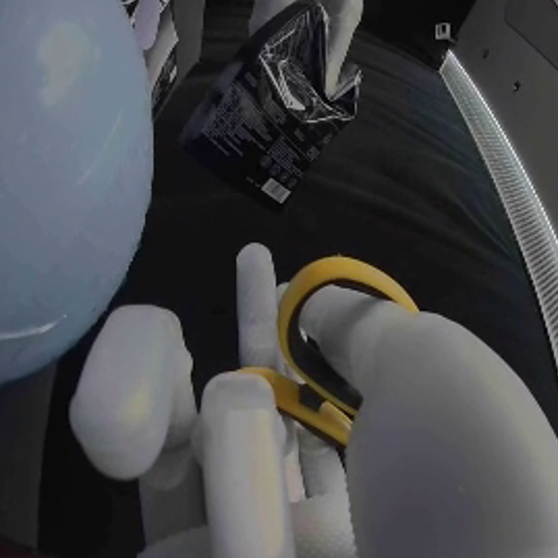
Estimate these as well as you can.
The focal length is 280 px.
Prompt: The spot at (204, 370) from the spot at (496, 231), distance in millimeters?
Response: 1528

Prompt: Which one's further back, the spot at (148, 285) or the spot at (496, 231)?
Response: spot at (496, 231)

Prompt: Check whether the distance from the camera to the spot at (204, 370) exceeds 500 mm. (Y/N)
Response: Y

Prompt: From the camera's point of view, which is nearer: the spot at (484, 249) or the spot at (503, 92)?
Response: spot at (484, 249)

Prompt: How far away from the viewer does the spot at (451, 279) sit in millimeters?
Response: 950

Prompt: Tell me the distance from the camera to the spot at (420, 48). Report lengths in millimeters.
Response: 2203

